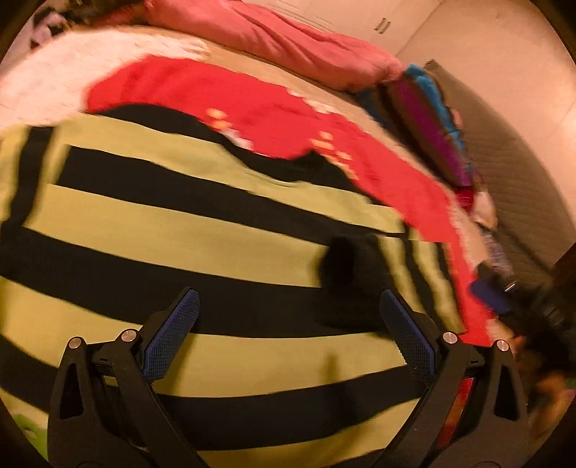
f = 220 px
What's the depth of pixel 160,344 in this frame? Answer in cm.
From the lens, pixel 160,344 is about 6.8 centimeters away.

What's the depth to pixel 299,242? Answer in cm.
The photo places pixel 299,242 at a depth of 19.1 centimeters.

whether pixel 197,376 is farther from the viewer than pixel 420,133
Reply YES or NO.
NO

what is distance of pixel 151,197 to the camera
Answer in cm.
The depth at pixel 151,197 is 14.2 centimeters.

